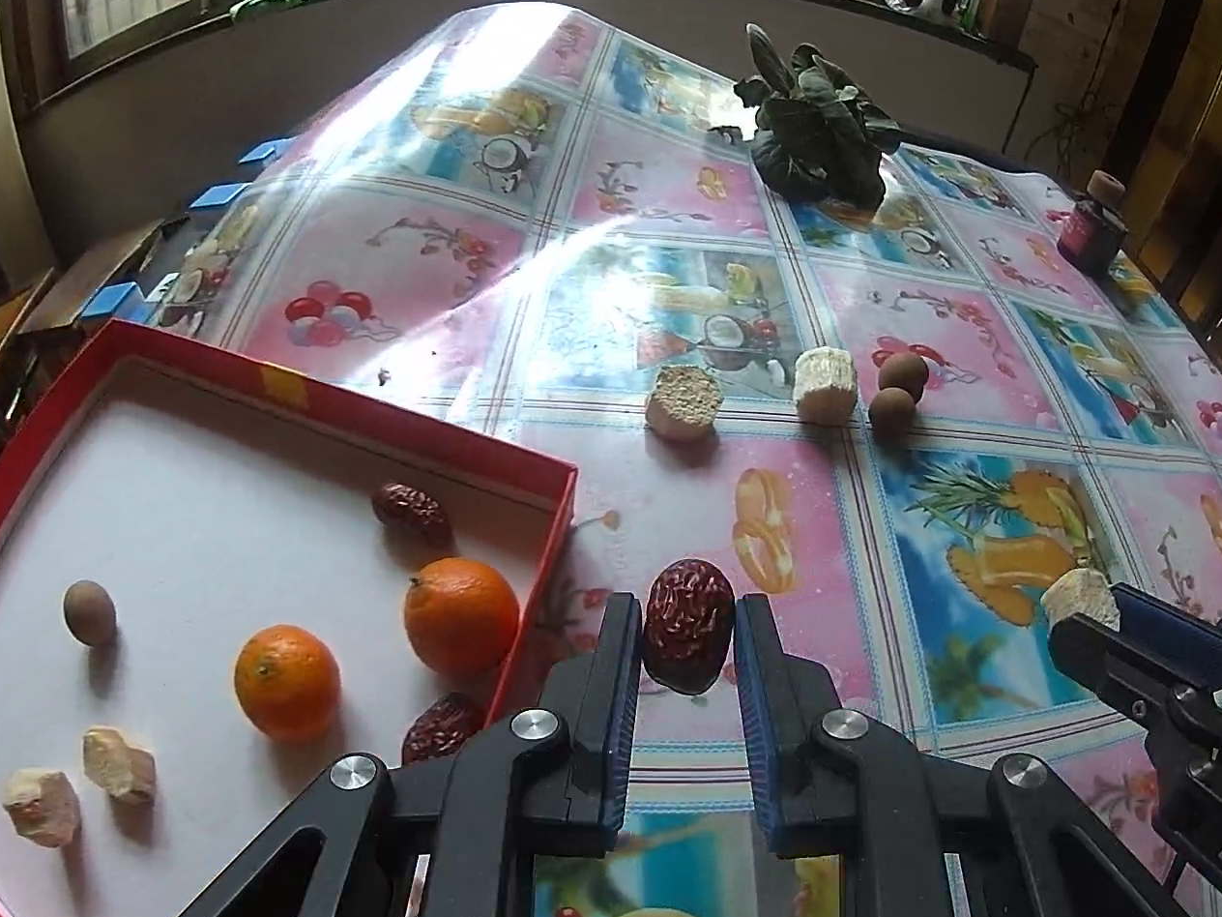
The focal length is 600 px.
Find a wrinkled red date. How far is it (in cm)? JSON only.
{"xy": [688, 619], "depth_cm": 11.8}
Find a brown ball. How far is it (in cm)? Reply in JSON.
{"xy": [903, 370], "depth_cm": 25.5}
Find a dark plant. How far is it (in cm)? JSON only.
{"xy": [823, 139], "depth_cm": 38.6}
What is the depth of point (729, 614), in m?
0.12
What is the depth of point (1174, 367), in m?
0.36
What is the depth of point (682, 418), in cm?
23.0
